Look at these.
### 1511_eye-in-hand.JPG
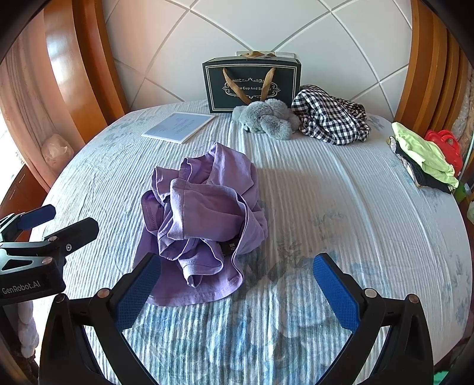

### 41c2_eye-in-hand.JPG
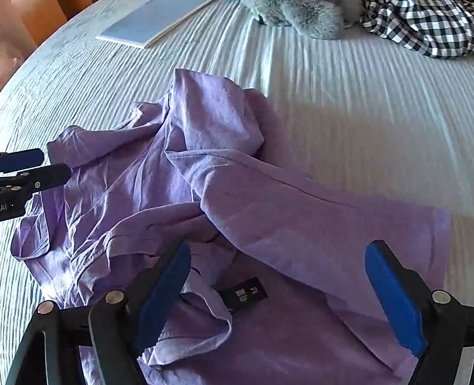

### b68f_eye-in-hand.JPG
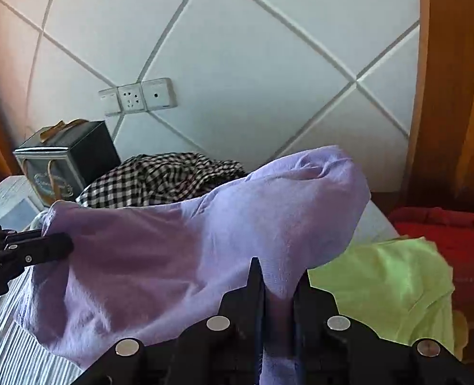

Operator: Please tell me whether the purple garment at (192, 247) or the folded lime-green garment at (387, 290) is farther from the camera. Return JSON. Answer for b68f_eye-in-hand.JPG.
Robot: {"answer": "folded lime-green garment"}
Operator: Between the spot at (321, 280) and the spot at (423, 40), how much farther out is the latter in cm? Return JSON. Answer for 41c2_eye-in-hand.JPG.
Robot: {"answer_cm": 8.9}
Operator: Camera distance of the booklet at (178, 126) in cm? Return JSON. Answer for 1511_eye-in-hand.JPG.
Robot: {"answer_cm": 52.0}
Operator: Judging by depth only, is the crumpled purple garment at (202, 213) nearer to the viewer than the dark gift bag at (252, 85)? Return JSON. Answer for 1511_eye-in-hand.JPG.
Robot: {"answer": true}
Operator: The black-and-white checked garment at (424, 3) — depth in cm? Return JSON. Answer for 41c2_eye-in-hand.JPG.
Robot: {"answer_cm": 22.1}
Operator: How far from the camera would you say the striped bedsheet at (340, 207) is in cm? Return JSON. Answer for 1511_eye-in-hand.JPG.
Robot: {"answer_cm": 30.2}
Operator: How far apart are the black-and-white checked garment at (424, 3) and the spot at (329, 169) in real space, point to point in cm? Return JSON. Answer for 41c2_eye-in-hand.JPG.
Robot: {"answer_cm": 28.6}
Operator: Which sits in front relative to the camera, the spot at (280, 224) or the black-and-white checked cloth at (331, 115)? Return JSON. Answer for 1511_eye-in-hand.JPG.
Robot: {"answer": "spot at (280, 224)"}
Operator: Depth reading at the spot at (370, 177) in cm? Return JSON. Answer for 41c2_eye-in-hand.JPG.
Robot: {"answer_cm": 20.0}
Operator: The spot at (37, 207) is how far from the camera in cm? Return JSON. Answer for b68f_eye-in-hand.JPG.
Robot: {"answer_cm": 69.1}
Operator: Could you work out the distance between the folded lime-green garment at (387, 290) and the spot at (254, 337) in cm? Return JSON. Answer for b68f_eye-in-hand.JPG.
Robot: {"answer_cm": 27.2}
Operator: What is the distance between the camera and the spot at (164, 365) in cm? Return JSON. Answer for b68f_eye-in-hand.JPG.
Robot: {"answer_cm": 7.1}
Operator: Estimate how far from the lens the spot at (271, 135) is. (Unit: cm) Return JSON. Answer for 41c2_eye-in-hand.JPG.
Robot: {"answer_cm": 20.3}
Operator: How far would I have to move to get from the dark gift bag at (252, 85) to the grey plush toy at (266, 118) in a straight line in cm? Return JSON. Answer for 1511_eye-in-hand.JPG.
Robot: {"answer_cm": 14.2}
